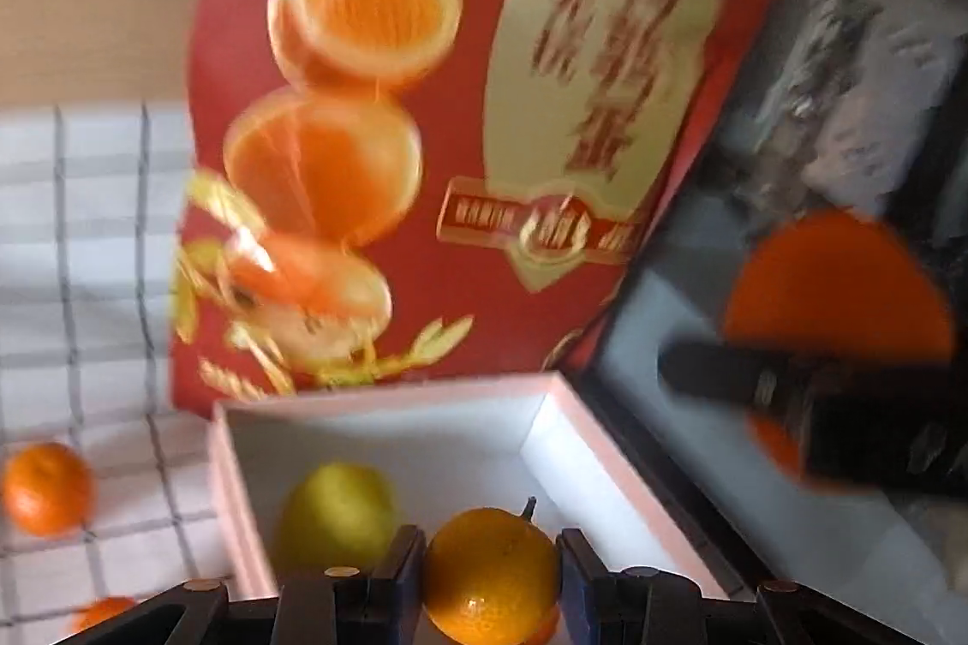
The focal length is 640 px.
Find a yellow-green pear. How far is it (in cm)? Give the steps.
Position in the image: (333, 515)
Opposite edges: (277, 523), (399, 512)
Apparent size = √((399 − 277)² + (523 − 512)²) = 122 px
Physical size ≈ 5.4 cm
Distance from the camera = focal length × physical size / apparent size = 640 × 5.4 / 122 = 28.3 cm
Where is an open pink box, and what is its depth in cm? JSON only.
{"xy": [569, 425], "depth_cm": 36.6}
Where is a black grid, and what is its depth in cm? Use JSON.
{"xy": [12, 296], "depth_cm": 27.3}
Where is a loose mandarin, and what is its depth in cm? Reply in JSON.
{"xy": [46, 489], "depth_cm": 23.9}
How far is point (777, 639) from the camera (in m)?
0.077
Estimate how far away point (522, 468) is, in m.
0.397
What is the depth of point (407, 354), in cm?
31.9
